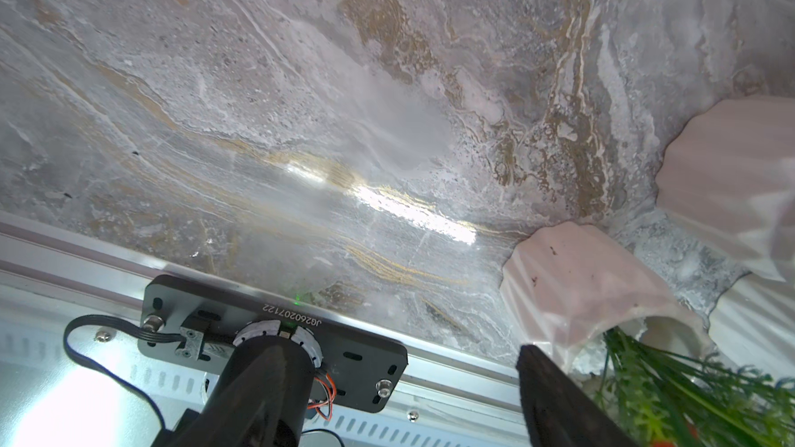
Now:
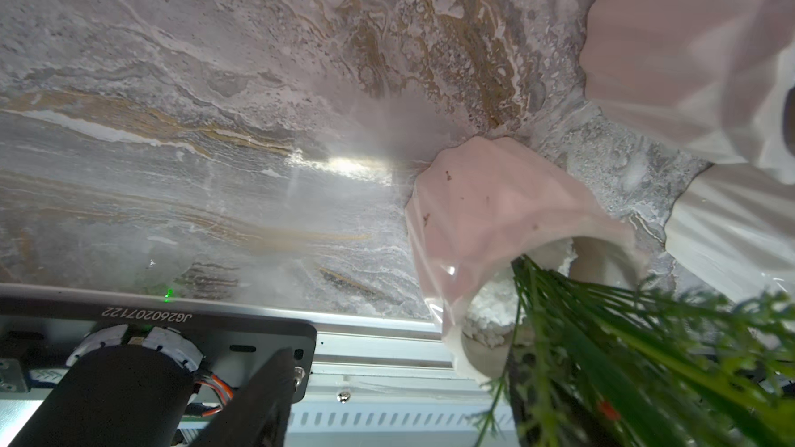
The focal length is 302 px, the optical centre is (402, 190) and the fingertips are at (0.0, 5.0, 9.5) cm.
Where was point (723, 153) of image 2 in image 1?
[769, 272]
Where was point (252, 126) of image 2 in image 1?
[413, 191]
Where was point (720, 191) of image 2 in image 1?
[762, 295]
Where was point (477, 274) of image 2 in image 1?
[589, 330]
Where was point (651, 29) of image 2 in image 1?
[718, 178]
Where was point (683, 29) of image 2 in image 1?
[744, 186]
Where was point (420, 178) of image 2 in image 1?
[521, 245]
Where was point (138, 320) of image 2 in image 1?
[286, 318]
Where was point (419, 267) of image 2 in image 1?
[525, 315]
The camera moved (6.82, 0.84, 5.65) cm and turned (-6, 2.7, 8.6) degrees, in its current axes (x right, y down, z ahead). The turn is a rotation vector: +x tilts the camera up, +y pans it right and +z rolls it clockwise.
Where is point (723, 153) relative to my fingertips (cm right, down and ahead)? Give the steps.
In image 1: (769, 272)
Lens distortion: small, but non-square pixels can throw off triangulation
Depth ≈ 11.6 cm
Right of the camera = (x - centre x) * depth / focal length = (723 - 402) * 11.6 / 302 = 12.3 cm
Down from the camera = (y - centre y) * depth / focal length = (153 - 190) * 11.6 / 302 = -1.4 cm
Offset = (right, down, depth) - fingertips = (12.3, -1.4, 11.6) - (0.0, 5.0, 9.5) = (12.3, -6.4, 2.1) cm
Between the fingers? no
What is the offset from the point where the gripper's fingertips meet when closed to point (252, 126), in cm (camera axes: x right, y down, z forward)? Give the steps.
In image 1: (413, 191)
Lens distortion: small
Without the rotation = (413, 191) rotated by (6, -2.7, -8.6) degrees = (396, 159)
Disparity in x = 396 - 252 = 144 px
Pixels from centre = 396 - 402 = -6 px
Depth = (focal length * move right - pixels from centre * move ahead) / disparity = (302 * 6.82 - (-6) * 5.65) / 144 = (2059.64 - (-33.9)) / 144 = 2093.54 / 144 = 14.5 cm
Right of the camera ≈ -7.2 cm
Down from the camera ≈ -2.9 cm
Offset = (right, down, depth) - fingertips = (-7.2, -2.9, 14.5) - (0.0, 5.0, 9.5) = (-7.2, -7.9, 5.0) cm
Between the fingers? no
